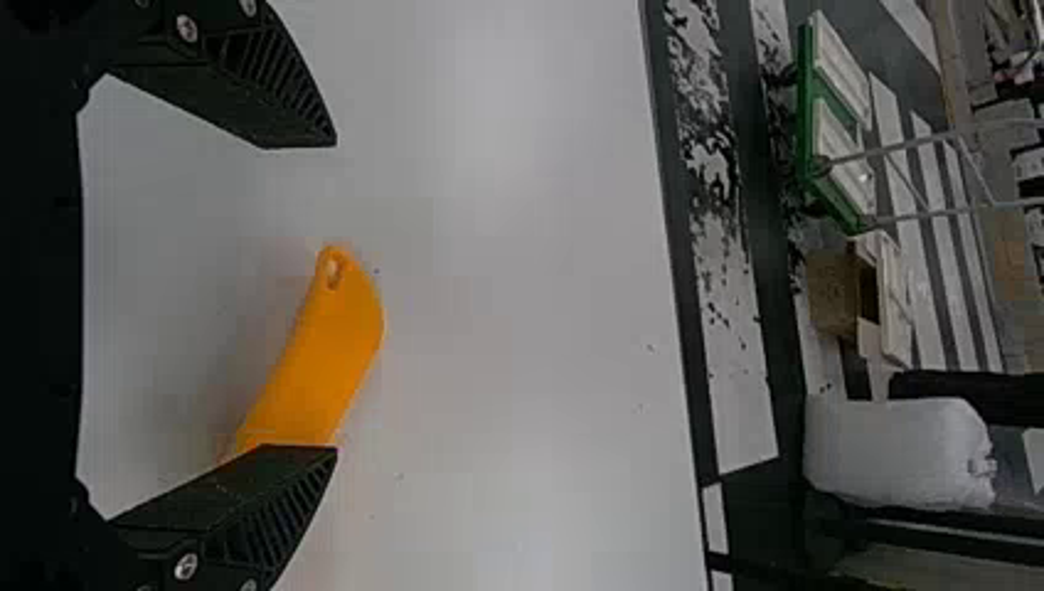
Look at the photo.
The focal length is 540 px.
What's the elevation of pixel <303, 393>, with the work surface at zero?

0.018m

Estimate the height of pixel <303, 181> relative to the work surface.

0.000m

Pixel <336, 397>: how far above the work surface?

0.017m

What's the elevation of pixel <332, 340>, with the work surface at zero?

0.021m

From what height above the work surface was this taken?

0.220m

